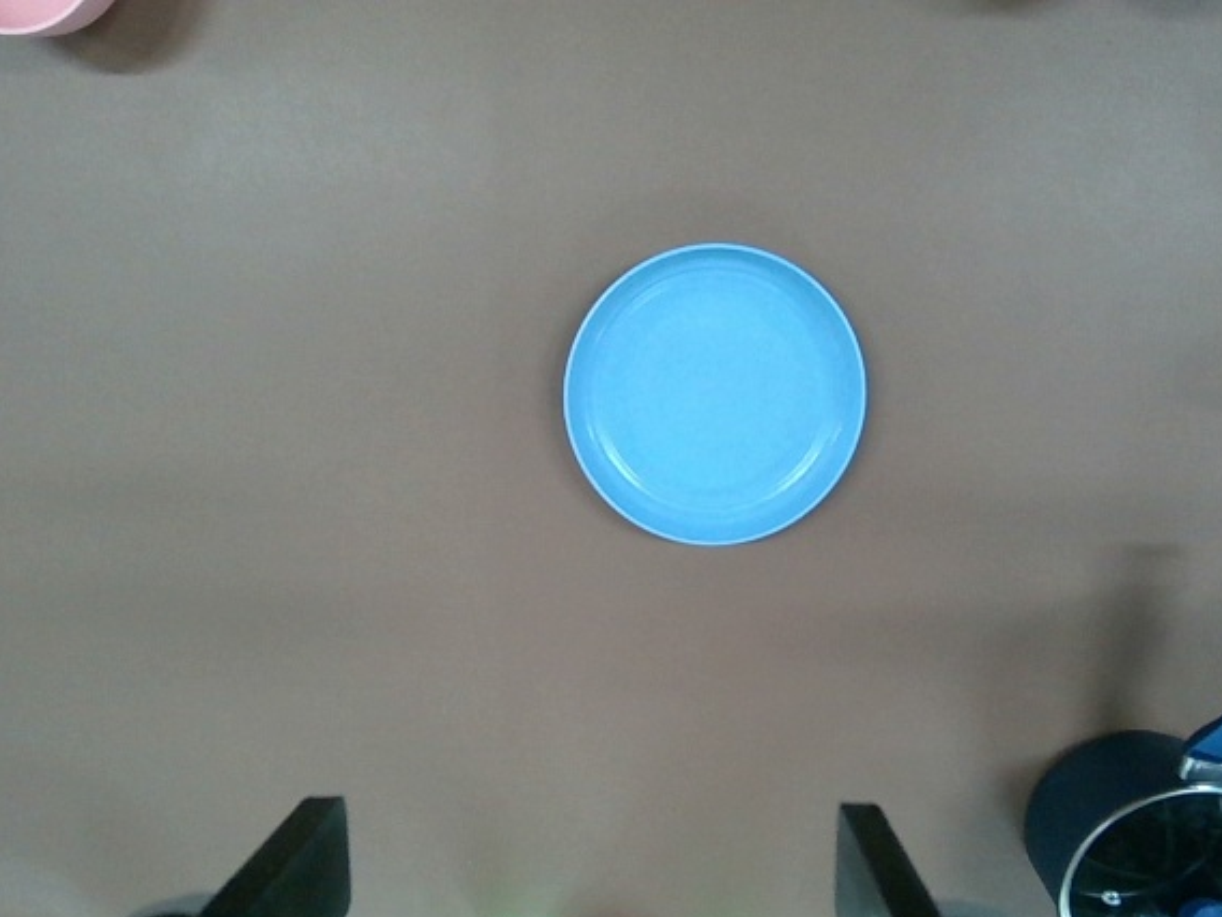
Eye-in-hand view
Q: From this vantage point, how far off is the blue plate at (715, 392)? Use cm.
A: 55.7 cm
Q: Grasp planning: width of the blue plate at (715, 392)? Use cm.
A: 20.0 cm
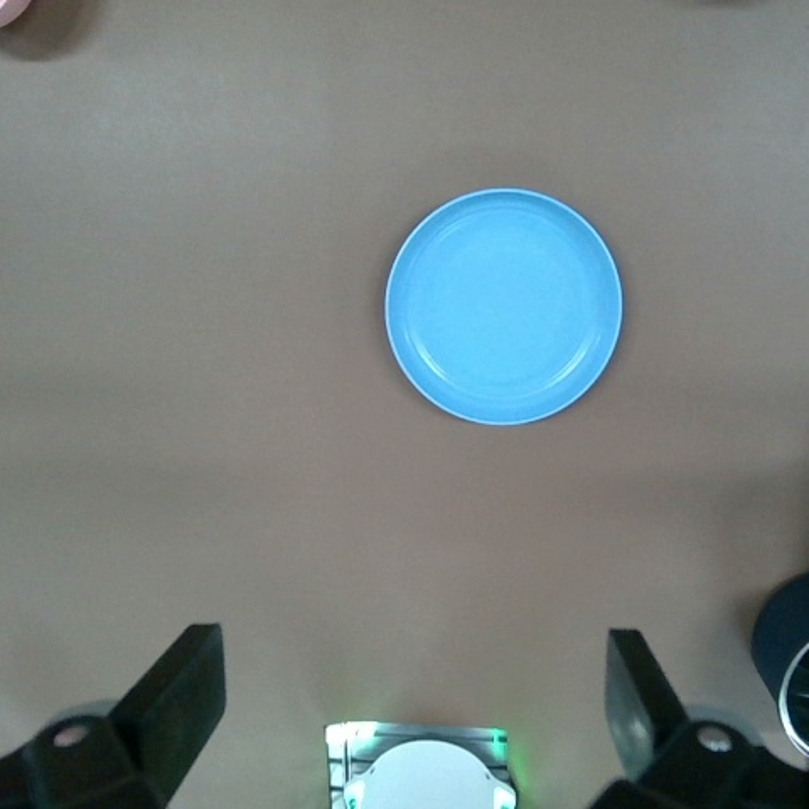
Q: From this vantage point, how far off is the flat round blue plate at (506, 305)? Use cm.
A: 55.6 cm
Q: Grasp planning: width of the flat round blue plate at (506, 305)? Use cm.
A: 19.9 cm
